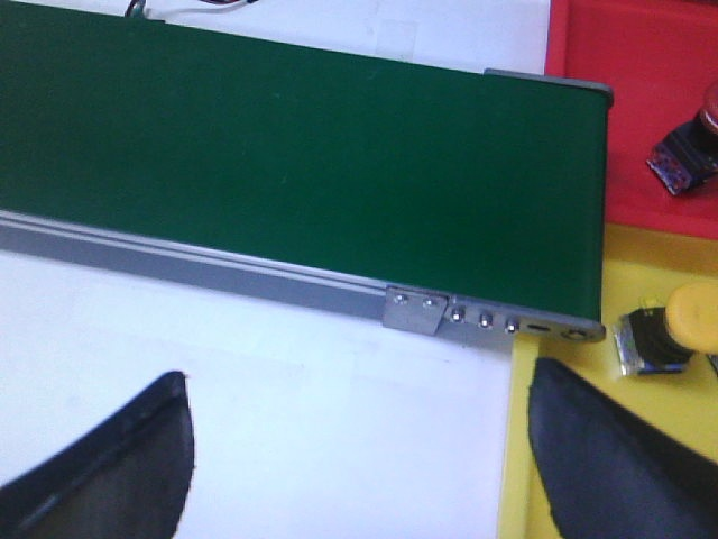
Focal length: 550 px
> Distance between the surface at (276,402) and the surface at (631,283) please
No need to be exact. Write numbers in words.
Twenty-four centimetres
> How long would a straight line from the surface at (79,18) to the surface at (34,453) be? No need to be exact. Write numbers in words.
Twenty-seven centimetres
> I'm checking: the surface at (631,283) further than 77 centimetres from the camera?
No
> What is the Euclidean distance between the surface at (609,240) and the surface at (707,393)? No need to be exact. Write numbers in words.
Eleven centimetres
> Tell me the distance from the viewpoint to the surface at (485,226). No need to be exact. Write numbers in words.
Thirty centimetres
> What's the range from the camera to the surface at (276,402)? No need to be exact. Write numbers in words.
Thirty-four centimetres
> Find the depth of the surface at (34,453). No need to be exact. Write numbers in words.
Thirty-two centimetres
